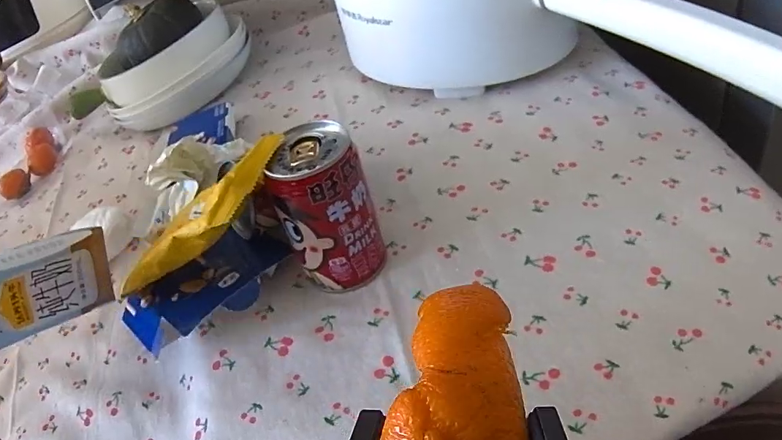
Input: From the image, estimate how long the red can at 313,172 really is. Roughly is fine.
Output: At its longest, the red can at 313,172 measures roughly 96 mm.
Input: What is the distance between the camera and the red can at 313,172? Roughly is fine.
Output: Relative to the camera, the red can at 313,172 sits at a depth of 245 mm.
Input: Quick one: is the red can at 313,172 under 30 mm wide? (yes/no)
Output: No
